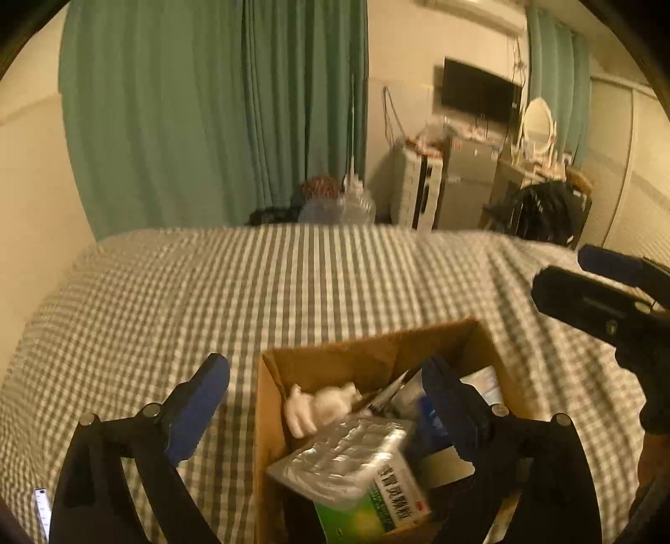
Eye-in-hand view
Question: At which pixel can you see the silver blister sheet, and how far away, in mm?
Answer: (360, 481), 146 mm

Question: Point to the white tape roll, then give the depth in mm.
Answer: I'd need a view that shows the white tape roll, and this one doesn't.

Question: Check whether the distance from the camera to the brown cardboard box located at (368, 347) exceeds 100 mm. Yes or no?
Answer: yes

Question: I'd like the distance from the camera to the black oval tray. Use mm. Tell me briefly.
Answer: The camera can't see the black oval tray from here.

